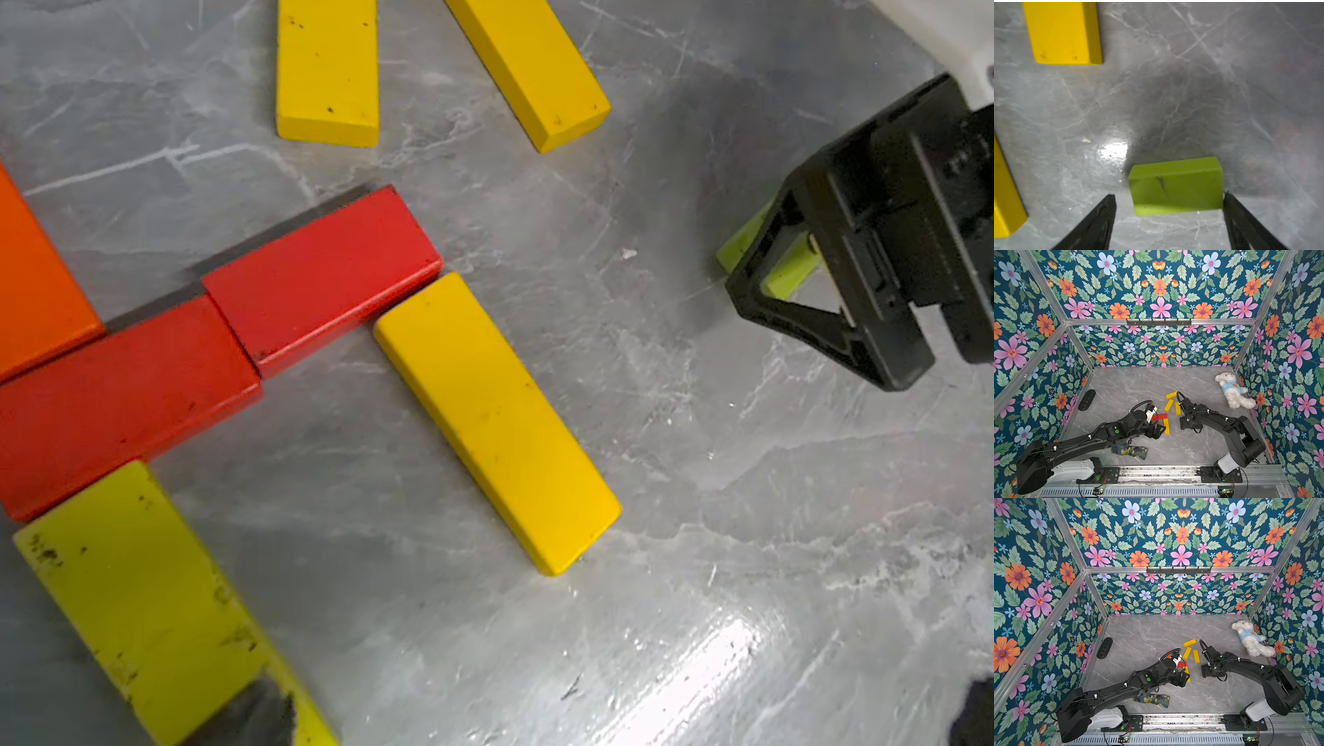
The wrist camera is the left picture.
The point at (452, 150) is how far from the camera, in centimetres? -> 25.0 cm or so.
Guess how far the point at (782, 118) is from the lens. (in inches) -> The camera is 11.3 in from the point at (782, 118).
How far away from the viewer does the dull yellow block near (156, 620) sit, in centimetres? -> 19.3 cm.
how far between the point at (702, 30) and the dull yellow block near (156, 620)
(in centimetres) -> Roughly 27.8 cm.
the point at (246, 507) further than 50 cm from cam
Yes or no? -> No
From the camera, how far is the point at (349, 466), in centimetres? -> It's roughly 22.2 cm from the lens.
